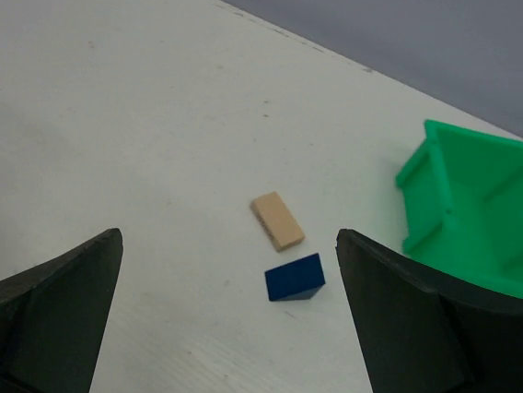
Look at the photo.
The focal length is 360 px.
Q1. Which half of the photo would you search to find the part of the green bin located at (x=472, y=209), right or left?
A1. Right.

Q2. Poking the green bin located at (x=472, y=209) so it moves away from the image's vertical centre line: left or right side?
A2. Left.

